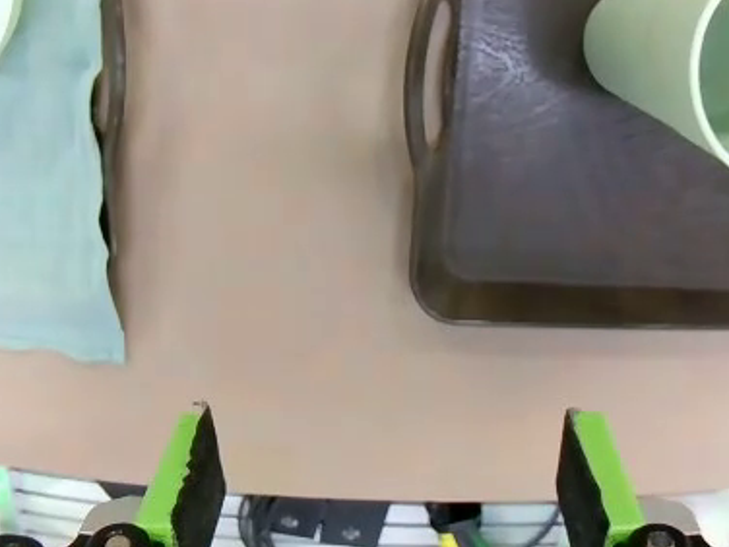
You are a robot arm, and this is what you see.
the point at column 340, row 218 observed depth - 42.0 cm
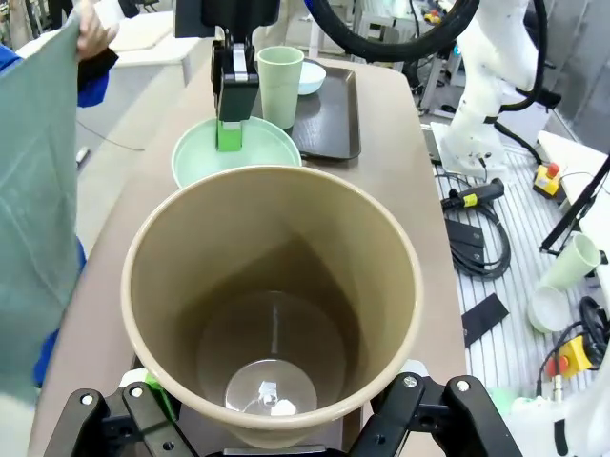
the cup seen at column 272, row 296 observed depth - 18.1 cm
